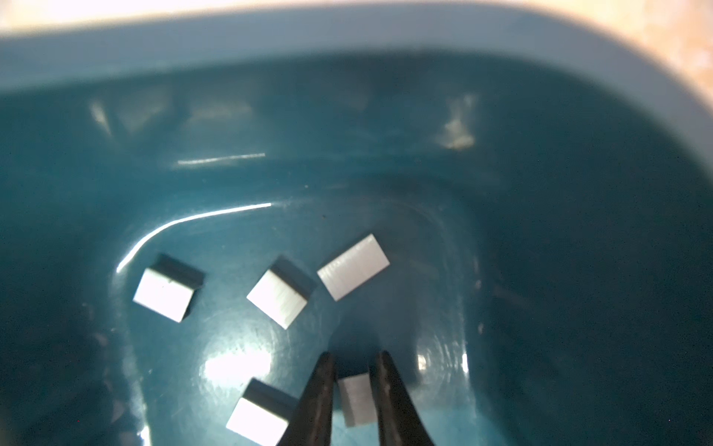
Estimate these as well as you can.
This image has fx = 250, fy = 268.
Let me know the depth of the surface at <105, 273>. Use m.

About 0.087m from the camera.

If I'm looking through this camera, how far away is the surface at <138, 357>? Use m.

About 0.093m from the camera.

distance the surface at <414, 182> and the surface at <193, 391>
Use m.

My estimate is 0.110m.

